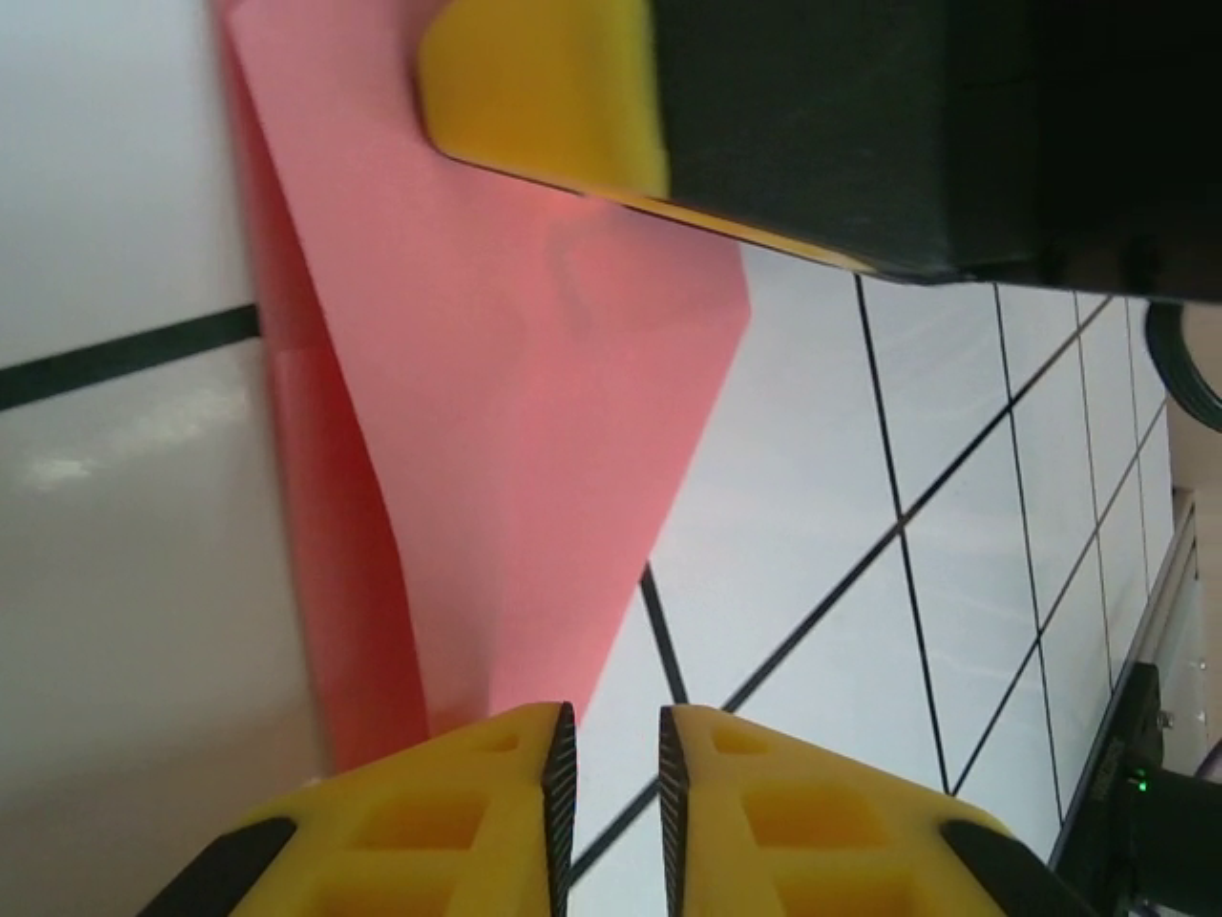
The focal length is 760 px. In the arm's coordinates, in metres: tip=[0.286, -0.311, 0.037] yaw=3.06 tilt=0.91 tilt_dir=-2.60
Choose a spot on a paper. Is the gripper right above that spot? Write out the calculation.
Paper: at (518, 440)
Spot straight below the gripper: (483, 693)
Gap right in the image ≈ 0.006 m
Gap up in the image ≈ 0.038 m
Image right, in the arm's axes = (cos(yaw), sin(yaw)) = (cos(3.06), sin(3.06)) = (-0.997, 0.082)
Image up, in the arm's axes = (-sin(yaw), cos(yaw)) = (-0.082, -0.997)
Move = gap right · image right + gap up · image up = 0.006 · (-0.997, 0.082) + 0.038 · (-0.082, -0.997) = (-0.009, -0.037) m
Target = tip + move = (0.286, -0.311) + (-0.009, -0.037) = (0.277, -0.348) m
Length of the move = √((-0.009)² + (-0.037)²) = 0.038 m
Lined up (within 0.02 m)? 0.038 ≥ 0.02, so no
